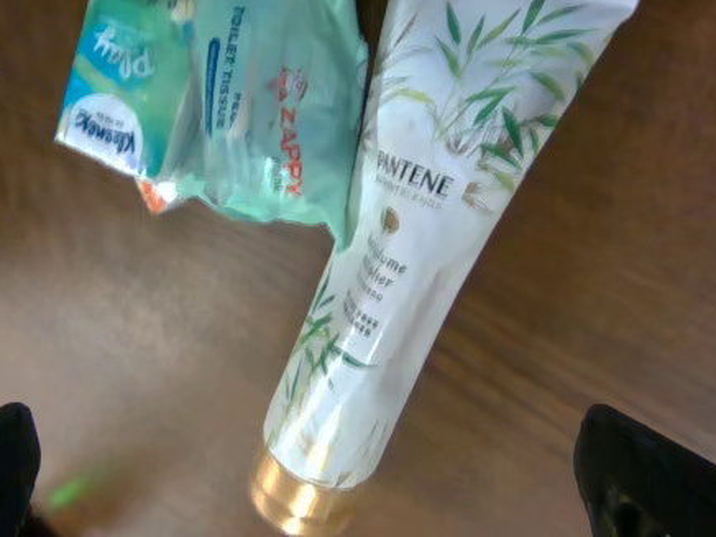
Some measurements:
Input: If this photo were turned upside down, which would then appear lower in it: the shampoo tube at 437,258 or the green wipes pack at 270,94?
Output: the green wipes pack
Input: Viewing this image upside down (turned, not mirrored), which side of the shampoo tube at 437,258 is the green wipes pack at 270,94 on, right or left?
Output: right
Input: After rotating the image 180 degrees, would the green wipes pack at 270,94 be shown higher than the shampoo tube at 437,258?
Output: no
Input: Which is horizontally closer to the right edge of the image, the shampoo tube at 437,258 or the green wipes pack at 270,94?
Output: the shampoo tube
